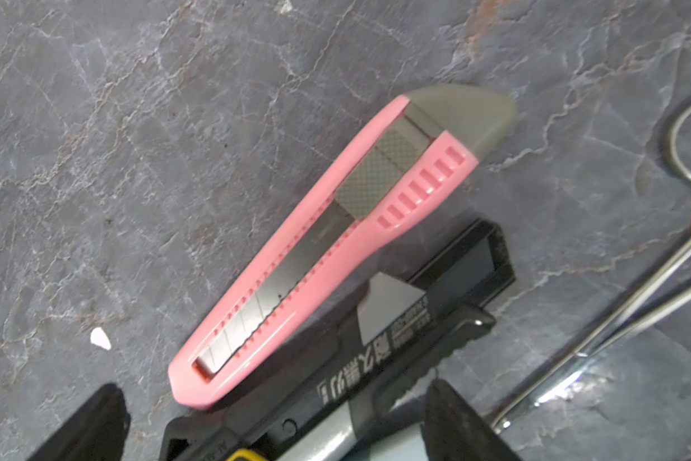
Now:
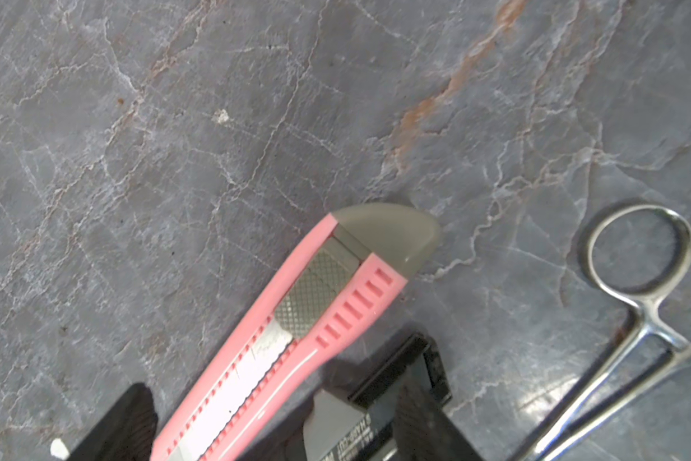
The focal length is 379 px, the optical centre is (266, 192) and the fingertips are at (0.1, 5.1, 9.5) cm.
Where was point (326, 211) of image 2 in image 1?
[393, 97]
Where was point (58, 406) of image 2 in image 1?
[99, 296]
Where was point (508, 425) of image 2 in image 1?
[567, 313]
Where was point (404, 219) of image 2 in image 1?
[479, 100]
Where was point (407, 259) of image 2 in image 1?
[478, 142]
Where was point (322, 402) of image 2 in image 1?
[378, 284]
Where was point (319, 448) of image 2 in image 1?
[373, 327]
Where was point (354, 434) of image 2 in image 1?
[409, 315]
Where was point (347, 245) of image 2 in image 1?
[417, 124]
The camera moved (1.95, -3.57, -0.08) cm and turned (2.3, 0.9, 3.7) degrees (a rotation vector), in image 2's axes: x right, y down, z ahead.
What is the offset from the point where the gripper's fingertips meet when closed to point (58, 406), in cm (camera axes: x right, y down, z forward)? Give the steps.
Match in image 1: (99, 296)
Lens distortion: small, but non-square pixels can throw off triangulation
Depth by eye ≈ 18.0 cm
Right of the camera ≈ -10.0 cm
Down from the camera ≈ 9.5 cm
Offset = (right, down, depth) - fingertips = (-10.0, 9.5, 18.0) - (0.1, 5.1, 9.5) = (-10.1, 4.4, 8.5) cm
Would the fingertips close on that exact spot? no
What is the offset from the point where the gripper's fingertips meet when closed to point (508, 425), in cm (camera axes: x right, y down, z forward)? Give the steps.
Match in image 1: (567, 313)
Lens distortion: small
With the camera's turn undone = (567, 313) rotated by (-2.3, -0.9, -3.7) degrees = (569, 309)
Disparity in y = 309 - 425 = -116 px
Pixels from centre = 309 - 192 = 117 px
Depth = (focal length * move down - pixels from centre * move ahead) / disparity = (379 * (-3.57) - 117 * (-0.08)) / (-116) = (-1353.03 - (-9.36)) / (-116) = -1343.67 / (-116) = 11.6 cm
Right of the camera ≈ 7.4 cm
Down from the camera ≈ 6.7 cm
Offset = (right, down, depth) - fingertips = (7.4, 6.7, 11.6) - (0.1, 5.1, 9.5) = (7.3, 1.6, 2.1) cm
Would the fingertips close on that exact spot? no
